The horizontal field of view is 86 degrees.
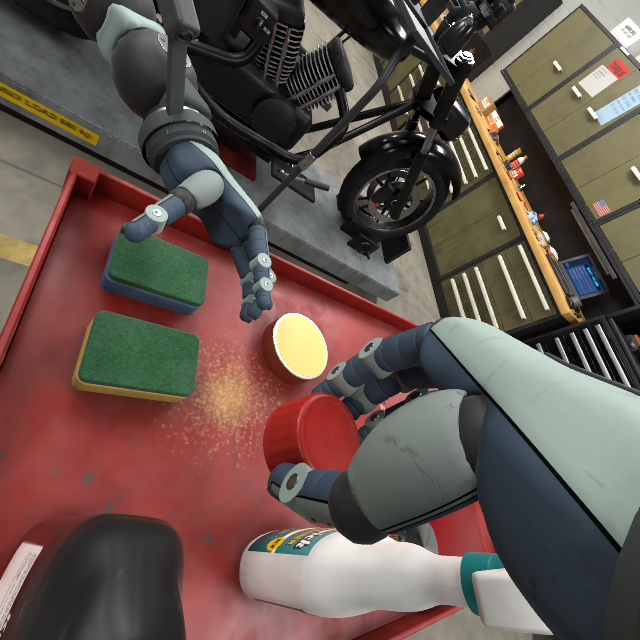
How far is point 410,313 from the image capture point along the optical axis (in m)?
2.706

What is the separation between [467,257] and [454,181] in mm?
1373

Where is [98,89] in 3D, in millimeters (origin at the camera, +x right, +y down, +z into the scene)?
(-809, -842, 1240)

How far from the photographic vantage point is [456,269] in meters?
3.071

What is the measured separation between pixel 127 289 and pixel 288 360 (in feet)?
0.640

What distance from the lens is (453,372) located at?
90mm

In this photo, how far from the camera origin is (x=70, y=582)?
0.126m

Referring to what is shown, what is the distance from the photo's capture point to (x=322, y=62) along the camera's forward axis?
133.6 centimetres

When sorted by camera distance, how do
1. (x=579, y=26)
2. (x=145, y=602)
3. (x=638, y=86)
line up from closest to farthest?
(x=145, y=602), (x=638, y=86), (x=579, y=26)

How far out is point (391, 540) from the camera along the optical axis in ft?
0.938

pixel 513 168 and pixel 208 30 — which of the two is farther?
pixel 513 168

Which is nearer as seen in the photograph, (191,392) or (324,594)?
(324,594)

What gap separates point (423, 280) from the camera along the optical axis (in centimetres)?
315.8

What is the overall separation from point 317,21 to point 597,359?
15.050 feet

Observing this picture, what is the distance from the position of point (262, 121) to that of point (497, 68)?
445.6 cm

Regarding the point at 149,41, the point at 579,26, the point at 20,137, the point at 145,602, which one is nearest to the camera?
the point at 145,602

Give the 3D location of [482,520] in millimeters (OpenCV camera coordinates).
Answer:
(311, 383, 649)

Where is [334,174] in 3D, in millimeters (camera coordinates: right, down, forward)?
(117, -1175, 2740)

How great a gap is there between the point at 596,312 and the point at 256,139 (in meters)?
2.951

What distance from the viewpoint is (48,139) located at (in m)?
1.236

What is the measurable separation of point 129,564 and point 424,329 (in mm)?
147

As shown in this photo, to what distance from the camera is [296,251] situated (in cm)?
182.5

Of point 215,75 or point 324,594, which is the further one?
point 215,75
